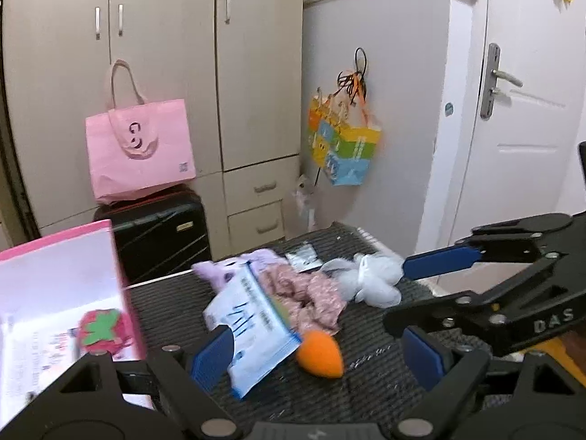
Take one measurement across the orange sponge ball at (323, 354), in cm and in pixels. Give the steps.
Physical size ≈ 4.0 cm
Opposite edges: (313, 374), (332, 337)
Size in the image = √((332 − 313)² + (374 − 337)²) = 42 px
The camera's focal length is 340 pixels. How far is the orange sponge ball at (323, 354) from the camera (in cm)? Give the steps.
Distance from the camera = focal length × physical size / size in the image = 340 × 4.0 / 42 = 32.4 cm
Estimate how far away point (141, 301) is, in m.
0.386
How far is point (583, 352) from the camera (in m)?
0.150
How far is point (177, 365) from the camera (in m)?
0.087
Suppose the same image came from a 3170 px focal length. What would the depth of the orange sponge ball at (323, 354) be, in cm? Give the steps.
Distance from the camera = focal length × physical size / size in the image = 3170 × 4.0 / 42 = 301.9 cm
